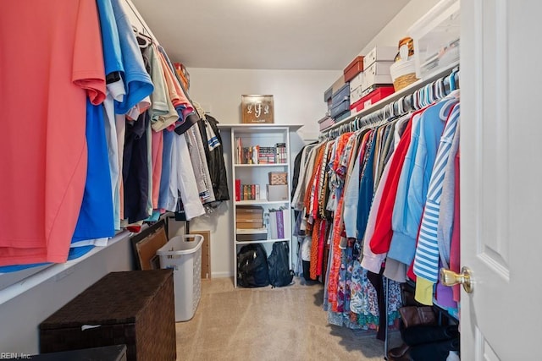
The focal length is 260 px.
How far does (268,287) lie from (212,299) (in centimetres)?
56

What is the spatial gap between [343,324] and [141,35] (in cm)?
211

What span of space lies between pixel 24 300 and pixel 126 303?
0.36 meters

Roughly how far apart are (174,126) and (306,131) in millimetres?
2038

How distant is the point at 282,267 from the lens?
269 centimetres

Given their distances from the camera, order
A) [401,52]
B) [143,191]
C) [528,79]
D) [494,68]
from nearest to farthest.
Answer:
1. [528,79]
2. [494,68]
3. [143,191]
4. [401,52]

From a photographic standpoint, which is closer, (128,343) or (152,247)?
(128,343)

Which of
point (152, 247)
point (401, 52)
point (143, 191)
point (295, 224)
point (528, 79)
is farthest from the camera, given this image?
point (295, 224)

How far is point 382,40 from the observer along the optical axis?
2.20 meters

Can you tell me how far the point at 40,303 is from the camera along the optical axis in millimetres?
1059

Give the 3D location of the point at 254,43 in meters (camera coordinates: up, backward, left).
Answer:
(1.27, -2.38, 0.15)

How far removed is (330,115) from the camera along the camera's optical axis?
2.54 meters

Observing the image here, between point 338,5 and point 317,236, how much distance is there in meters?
1.78

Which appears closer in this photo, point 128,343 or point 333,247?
point 128,343

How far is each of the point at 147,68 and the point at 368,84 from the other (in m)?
1.47

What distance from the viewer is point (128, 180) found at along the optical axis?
1.01 metres

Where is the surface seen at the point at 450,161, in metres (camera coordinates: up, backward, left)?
(0.06, -0.83, -0.58)

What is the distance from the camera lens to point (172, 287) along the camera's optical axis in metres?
1.65

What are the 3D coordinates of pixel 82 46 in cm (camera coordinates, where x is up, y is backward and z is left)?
(35, -67, 49)

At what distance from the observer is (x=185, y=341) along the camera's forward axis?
182cm

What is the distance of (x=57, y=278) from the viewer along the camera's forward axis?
1.14 meters

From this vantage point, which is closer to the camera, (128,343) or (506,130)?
(506,130)

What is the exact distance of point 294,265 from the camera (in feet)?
9.35
